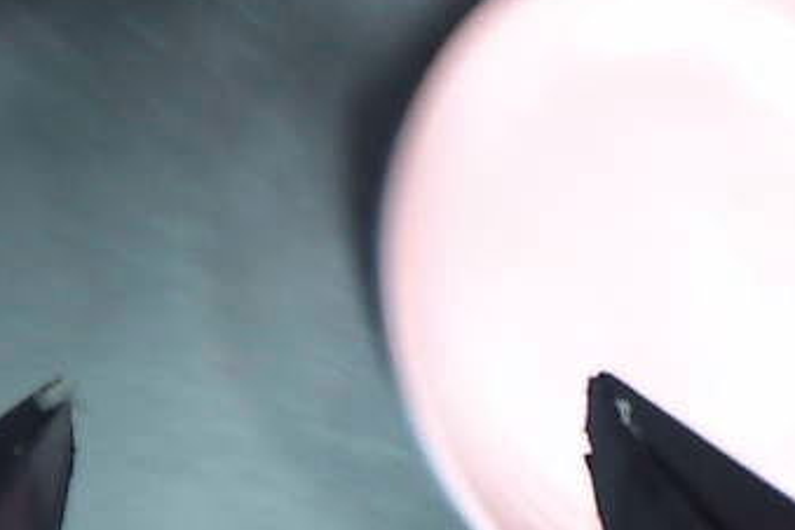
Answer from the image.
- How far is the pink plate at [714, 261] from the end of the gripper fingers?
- 23 centimetres
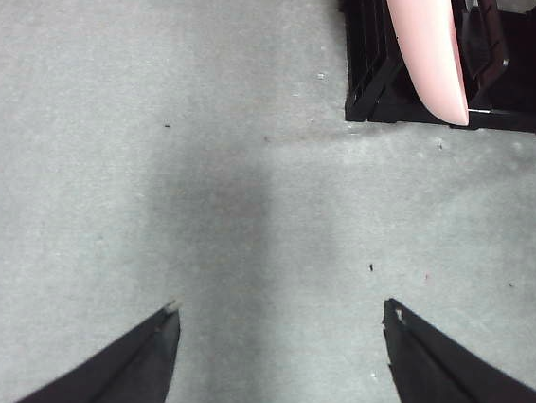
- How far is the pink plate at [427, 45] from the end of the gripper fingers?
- 17 centimetres
